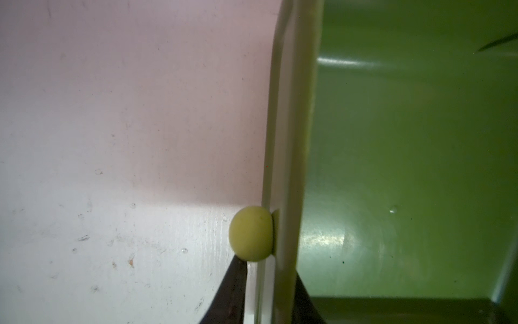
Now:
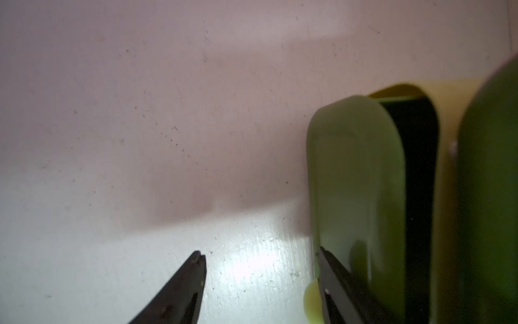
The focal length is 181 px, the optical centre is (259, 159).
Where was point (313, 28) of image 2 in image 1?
out of view
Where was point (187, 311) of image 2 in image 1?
on the gripper
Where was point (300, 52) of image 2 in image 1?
out of view
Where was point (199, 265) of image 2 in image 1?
on the gripper
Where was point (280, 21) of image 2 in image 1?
out of view
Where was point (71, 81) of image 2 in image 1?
out of view
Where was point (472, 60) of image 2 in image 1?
out of view
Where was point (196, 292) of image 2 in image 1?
on the gripper
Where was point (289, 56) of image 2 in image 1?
out of view
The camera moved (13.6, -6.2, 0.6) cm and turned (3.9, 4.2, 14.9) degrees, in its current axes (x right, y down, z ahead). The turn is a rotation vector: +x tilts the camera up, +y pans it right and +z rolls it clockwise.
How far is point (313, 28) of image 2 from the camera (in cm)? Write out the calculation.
Match in image 1: out of view, so can't triangulate
Depth ≈ 12.1 cm
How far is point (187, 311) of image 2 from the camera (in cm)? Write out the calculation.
Match in image 1: it moves with the camera, so can't triangulate
Depth ≈ 7.9 cm
